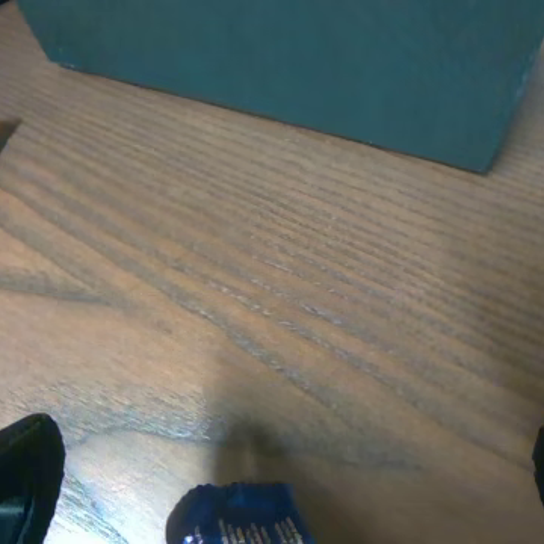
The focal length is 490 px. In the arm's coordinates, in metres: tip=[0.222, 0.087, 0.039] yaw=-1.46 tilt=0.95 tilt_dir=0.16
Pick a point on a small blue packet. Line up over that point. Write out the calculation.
Small blue packet: pixel (241, 513)
Spot straight below the gripper: (306, 481)
Offset right in the image: about -0.015 m
Offset up in the image: about -0.009 m
Image right, in the arm's axes = (cos(yaw), sin(yaw)) = (cos(-1.46), sin(-1.46)) = (0.111, -0.994)
Image up, in the arm's axes = (-sin(yaw), cos(yaw)) = (0.994, 0.111)
Move = offset right * image right + offset up * image up = -0.015 * (0.111, -0.994) + (-0.009) * (0.994, 0.111) = (-0.011, 0.014) m
New position = tip + move = (0.222, 0.087) + (-0.011, 0.014) = (0.211, 0.101) m
Length of the move = sqrt((-0.011)^2 + 0.014^2) = 0.018 m
Lined up already (within 0.02 m)? 0.018 < 0.02, so yes
